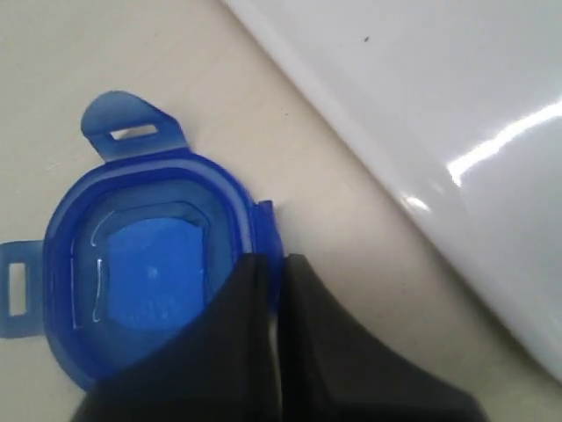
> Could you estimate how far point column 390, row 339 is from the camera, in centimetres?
12.6
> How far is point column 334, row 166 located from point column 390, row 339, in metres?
0.054
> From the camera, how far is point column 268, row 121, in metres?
0.147
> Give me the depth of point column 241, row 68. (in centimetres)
15.4
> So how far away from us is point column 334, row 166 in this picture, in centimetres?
13.9
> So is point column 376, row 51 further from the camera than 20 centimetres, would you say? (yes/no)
No
